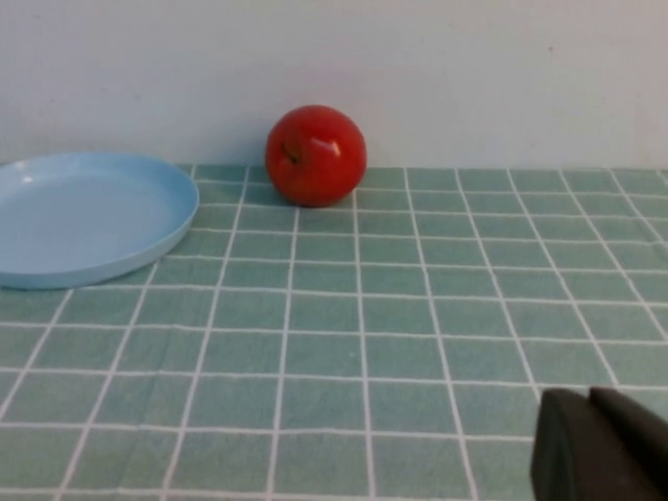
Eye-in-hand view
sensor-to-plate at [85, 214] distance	46 centimetres
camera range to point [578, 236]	47 centimetres
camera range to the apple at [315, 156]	45 centimetres
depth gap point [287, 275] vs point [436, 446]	10 centimetres
